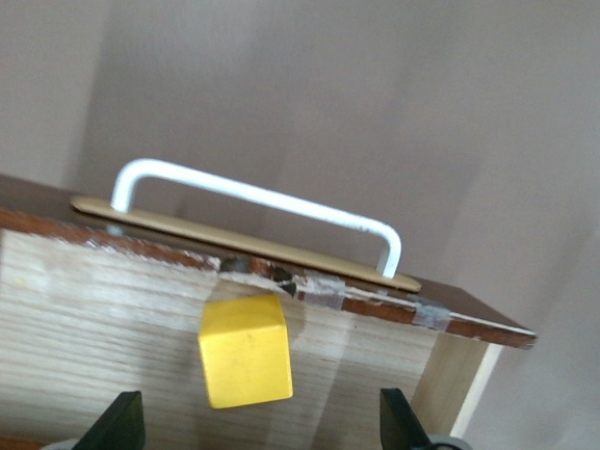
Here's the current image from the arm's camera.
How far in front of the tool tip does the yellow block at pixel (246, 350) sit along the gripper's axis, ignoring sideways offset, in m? approximately 0.055 m
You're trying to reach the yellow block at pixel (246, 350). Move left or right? left
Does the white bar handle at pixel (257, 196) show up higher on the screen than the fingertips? yes
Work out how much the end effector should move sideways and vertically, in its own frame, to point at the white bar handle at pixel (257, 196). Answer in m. left by 0.006 m, then up by 0.082 m
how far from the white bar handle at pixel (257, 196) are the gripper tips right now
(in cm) approximately 10.4 cm
